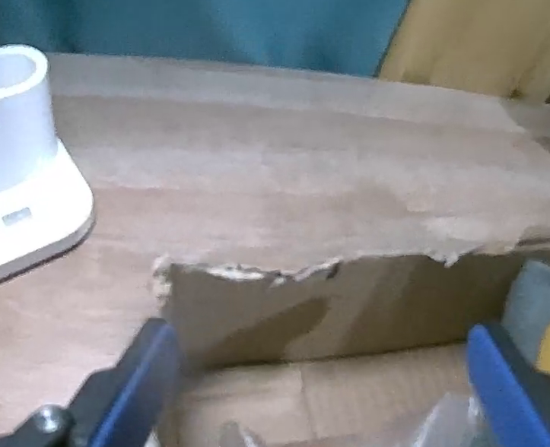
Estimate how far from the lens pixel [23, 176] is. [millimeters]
Somewhere near 225 mm.
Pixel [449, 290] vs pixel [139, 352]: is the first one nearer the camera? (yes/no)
No.
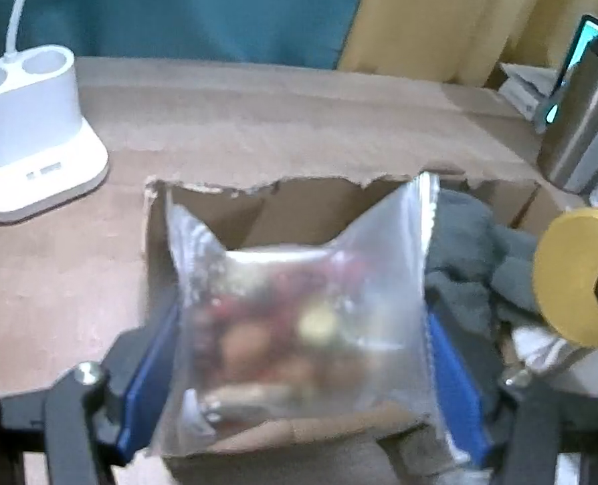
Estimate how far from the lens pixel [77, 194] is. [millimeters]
Somewhere near 243 mm.
